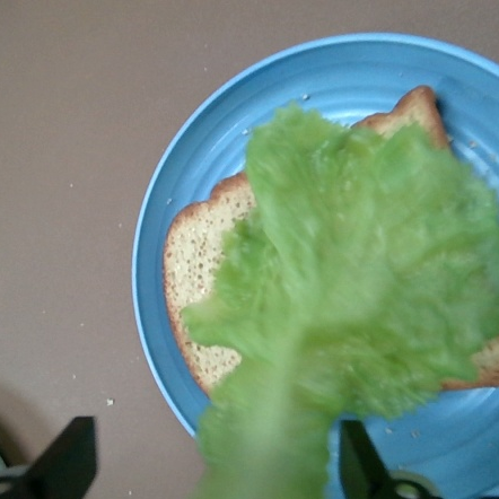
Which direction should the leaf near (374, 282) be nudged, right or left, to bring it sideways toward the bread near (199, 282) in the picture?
left
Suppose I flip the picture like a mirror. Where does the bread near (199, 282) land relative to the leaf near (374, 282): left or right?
right
